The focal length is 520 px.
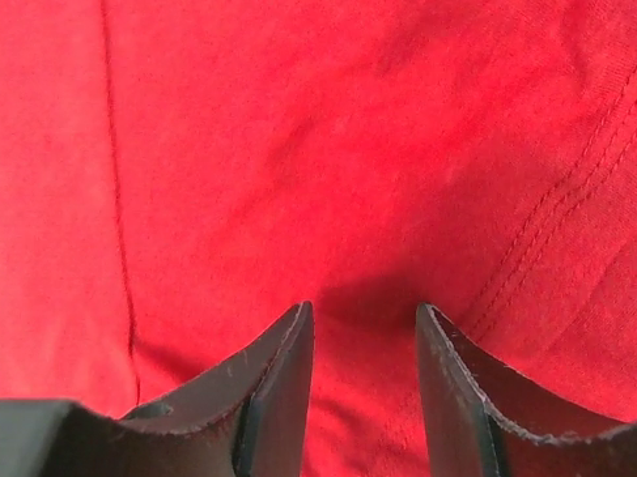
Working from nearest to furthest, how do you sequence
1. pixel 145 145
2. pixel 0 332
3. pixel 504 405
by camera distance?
1. pixel 504 405
2. pixel 145 145
3. pixel 0 332

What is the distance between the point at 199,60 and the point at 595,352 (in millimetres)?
139

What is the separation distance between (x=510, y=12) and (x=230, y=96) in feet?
0.25

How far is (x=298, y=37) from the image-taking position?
0.455 feet

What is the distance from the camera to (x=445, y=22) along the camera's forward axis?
12.5 cm

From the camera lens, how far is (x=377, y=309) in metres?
0.15

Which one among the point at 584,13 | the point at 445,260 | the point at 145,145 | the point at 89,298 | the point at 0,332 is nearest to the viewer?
the point at 584,13

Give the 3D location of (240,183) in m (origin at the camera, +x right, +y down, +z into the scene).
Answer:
(-0.023, -0.016, 0.155)

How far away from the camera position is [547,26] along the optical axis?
0.12 m

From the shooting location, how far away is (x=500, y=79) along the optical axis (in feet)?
0.41

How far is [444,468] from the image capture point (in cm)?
9.4

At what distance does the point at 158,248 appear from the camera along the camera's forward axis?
0.572ft

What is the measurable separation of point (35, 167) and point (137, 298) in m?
0.06

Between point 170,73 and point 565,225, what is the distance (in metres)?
0.12

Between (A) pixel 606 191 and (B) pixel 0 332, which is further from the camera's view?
(B) pixel 0 332

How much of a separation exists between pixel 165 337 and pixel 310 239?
72 mm

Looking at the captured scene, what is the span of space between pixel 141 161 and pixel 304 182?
55 mm

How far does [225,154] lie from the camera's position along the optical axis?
0.505 ft

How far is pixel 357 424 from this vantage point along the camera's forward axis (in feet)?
0.54

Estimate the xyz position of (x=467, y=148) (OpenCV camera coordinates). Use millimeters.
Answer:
(39, -24, 133)

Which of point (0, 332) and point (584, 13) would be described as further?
point (0, 332)

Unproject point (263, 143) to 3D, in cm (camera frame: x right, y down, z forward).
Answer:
(-1.5, -2.7, 14.8)

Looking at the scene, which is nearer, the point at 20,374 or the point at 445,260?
the point at 445,260
